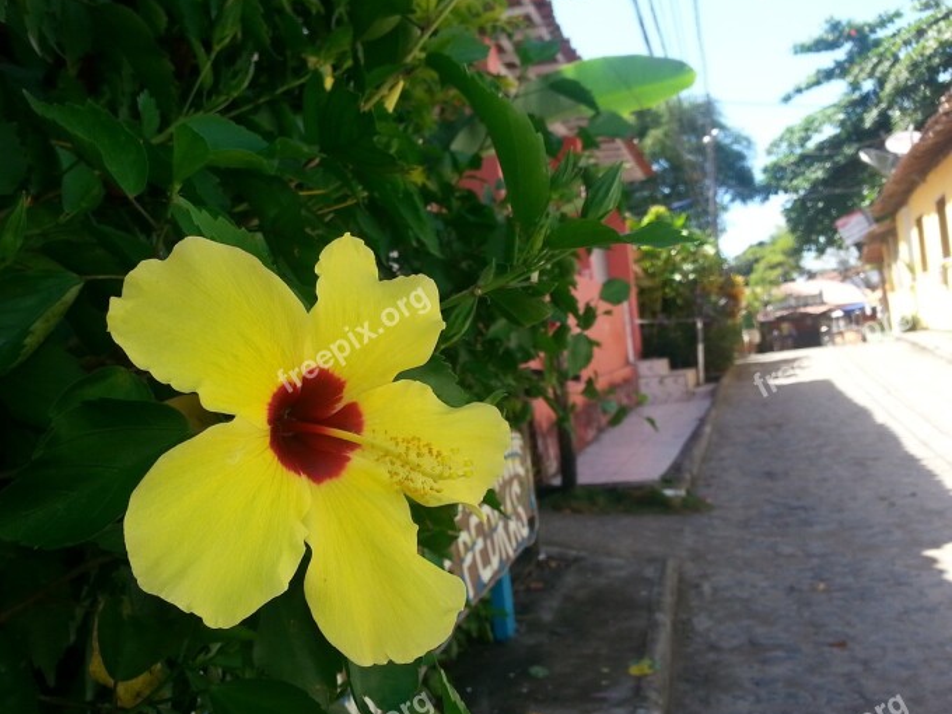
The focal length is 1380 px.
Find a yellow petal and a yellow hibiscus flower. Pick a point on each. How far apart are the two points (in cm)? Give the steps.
Yellow petal: pixel (217, 525), depth ≈ 35.6 cm
Yellow hibiscus flower: pixel (301, 444), depth ≈ 37.7 cm
Difference across the image ≈ 2.9 cm
Depth difference = 37.7 − 35.6 = 2.1 cm
Straight-line distance = √(difference across the image² + depth difference²) = √(2.9² + 2.1²) = 3.6 cm
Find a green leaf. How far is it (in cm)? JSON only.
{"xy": [84, 472], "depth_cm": 36.8}
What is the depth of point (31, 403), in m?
0.401
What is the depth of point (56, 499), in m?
0.369
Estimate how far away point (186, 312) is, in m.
0.354
